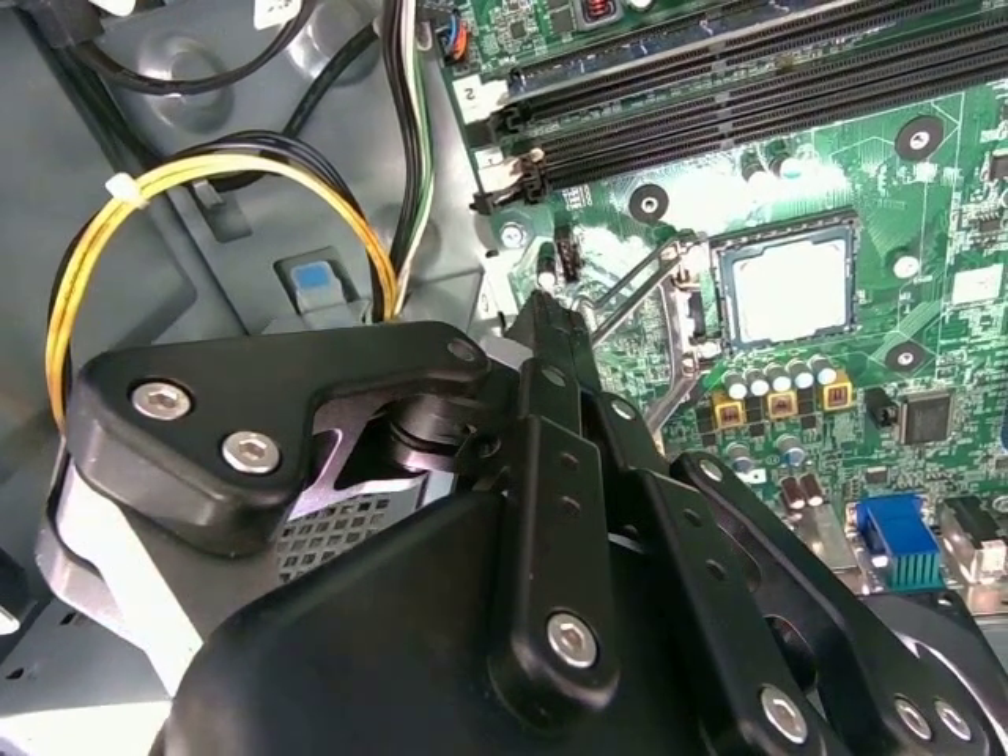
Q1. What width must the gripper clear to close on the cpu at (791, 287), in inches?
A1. 1.6 inches

